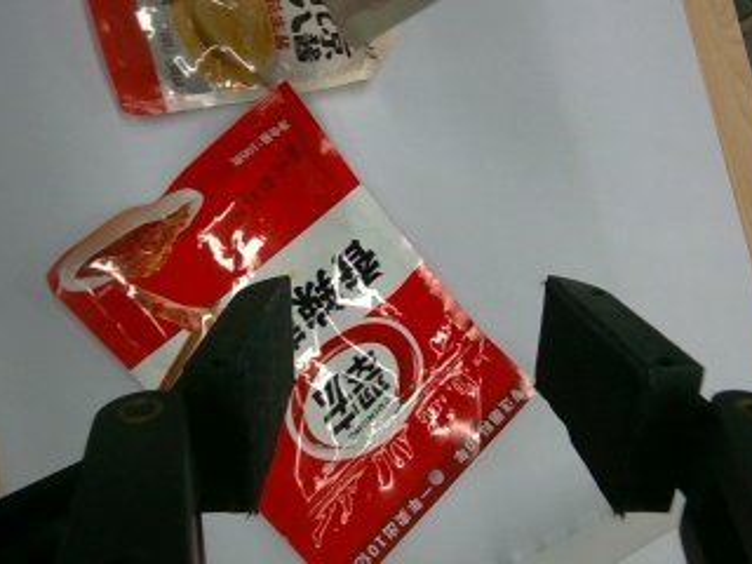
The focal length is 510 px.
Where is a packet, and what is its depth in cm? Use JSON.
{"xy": [198, 52], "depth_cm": 25.8}
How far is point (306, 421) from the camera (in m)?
0.270
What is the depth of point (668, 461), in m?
0.072
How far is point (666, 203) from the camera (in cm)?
36.5
